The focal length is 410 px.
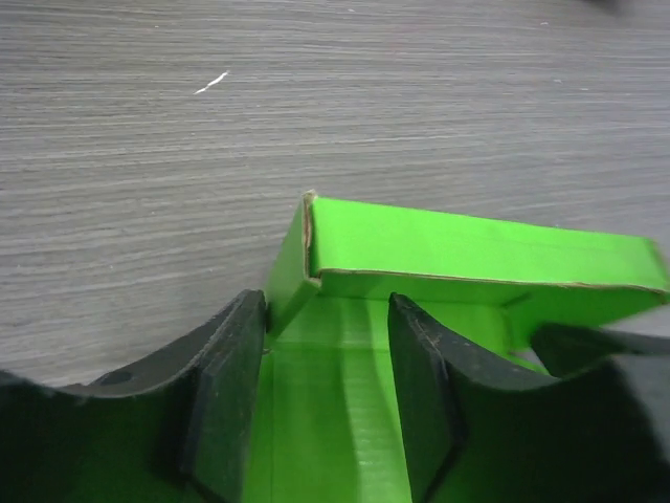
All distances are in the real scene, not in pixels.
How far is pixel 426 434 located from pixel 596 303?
0.097 m

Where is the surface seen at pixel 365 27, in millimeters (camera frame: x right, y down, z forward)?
(20, -149, 269)

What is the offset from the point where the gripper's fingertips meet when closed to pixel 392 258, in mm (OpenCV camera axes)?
(19, -17, -35)

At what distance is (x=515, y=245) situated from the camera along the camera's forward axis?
129 mm

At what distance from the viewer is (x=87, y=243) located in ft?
0.595

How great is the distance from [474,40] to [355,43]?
9.0 cm

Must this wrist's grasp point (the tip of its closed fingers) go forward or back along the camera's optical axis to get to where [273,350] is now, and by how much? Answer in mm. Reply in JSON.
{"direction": "forward", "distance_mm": 22}

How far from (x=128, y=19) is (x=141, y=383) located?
0.790ft

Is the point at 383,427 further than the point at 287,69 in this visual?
No

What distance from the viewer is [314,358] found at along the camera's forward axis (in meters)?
0.174

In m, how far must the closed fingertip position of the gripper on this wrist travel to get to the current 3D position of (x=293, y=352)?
0.036

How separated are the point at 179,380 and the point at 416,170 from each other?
0.191 m

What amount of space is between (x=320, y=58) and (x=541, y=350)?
0.666ft

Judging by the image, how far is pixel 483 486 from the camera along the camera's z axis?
6.7 cm

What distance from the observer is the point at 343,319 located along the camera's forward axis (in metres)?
0.182

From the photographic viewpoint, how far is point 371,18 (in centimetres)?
27.3

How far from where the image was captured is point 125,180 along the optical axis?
7.71 inches

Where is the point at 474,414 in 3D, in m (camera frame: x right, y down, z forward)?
(0.022, 0.025, 0.064)

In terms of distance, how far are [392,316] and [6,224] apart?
0.170 metres

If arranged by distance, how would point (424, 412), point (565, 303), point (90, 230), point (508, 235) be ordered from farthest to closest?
point (90, 230) > point (565, 303) > point (508, 235) > point (424, 412)

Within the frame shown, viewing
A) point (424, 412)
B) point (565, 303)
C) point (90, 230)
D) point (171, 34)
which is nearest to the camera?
point (424, 412)

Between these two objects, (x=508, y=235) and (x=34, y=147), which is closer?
(x=508, y=235)

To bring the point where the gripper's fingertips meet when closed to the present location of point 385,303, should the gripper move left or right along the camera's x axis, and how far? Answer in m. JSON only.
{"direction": "right", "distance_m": 0.026}

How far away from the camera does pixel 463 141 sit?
24.8cm

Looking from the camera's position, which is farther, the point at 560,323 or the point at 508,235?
the point at 560,323

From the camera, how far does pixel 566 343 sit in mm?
164

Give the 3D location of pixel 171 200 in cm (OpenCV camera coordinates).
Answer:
(-7.9, -2.5, 19.7)
